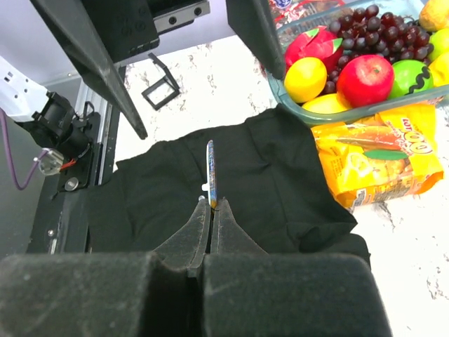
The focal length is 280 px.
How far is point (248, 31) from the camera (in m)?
0.173
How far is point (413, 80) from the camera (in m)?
0.413
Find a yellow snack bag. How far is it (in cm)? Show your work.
Position in the image: (377, 158)
Opposite edges: (373, 116), (391, 198)
Apparent span = √((391 - 373)² + (198 - 116)²) = 84 px
True span ≈ 12.3 cm
Distance from the camera = focal length × true span / apparent span = 280 × 12.3 / 84 = 41.0 cm
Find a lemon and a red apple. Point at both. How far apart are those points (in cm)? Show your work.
Lemon: pixel (304, 82), depth ≈ 44.2 cm
Red apple: pixel (365, 82), depth ≈ 39.0 cm
Offset in the image plane ≈ 7.5 cm
Depth offset = 44.2 - 39.0 = 5.2 cm
Straight-line distance = √(offset in the image plane² + depth offset²) = √(7.5² + 5.2²) = 9.1 cm
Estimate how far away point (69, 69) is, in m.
0.764
